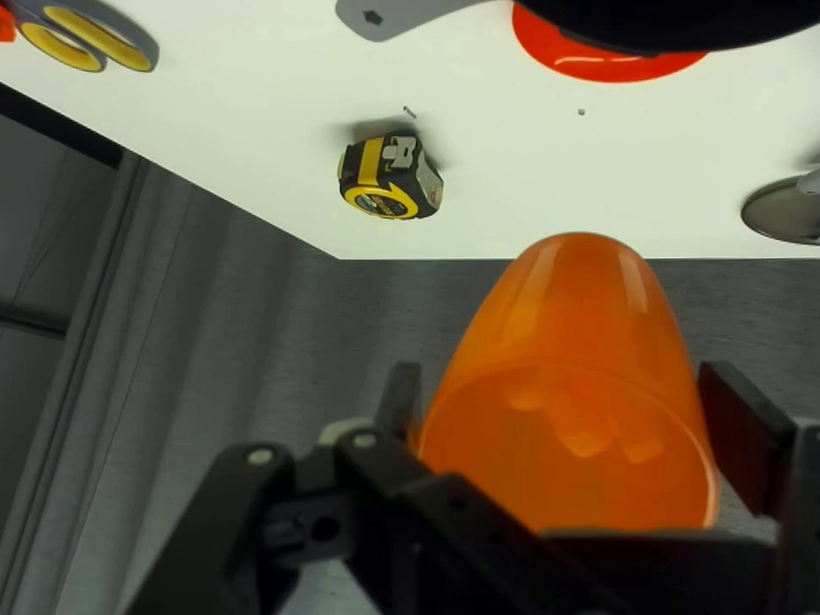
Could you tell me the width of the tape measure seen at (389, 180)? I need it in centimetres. Around 7.3 centimetres across.
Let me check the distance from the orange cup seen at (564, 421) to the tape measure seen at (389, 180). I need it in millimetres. Roughly 299 millimetres in a straight line.
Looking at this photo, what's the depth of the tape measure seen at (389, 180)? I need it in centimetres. About 44.8 centimetres.
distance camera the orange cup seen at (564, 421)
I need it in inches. Roughly 7.3 inches.
